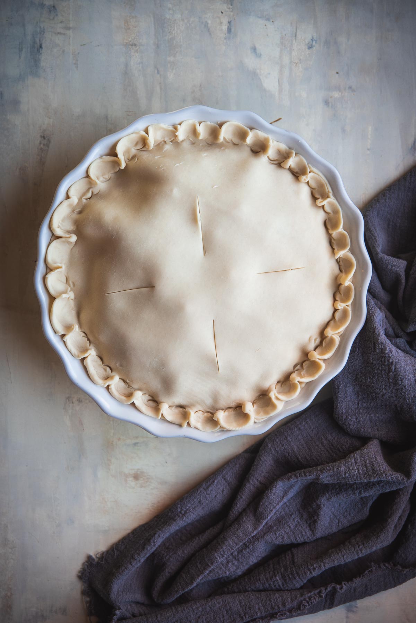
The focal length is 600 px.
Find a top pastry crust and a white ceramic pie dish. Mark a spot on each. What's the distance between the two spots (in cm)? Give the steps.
Top pastry crust: pixel (201, 273), depth: about 46.7 cm
White ceramic pie dish: pixel (356, 250), depth: about 49.7 cm
Gap in the image plane: about 13.1 cm
Depth gap = 49.7 - 46.7 = 3.0 cm
Straight-line distance = sqrt(gap in the image plane^2 + depth gap^2) = sqrt(13.1^2 + 3.0^2) = 13.4 cm
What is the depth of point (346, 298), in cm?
49.6
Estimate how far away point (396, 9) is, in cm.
56.6
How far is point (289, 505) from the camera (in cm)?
54.4
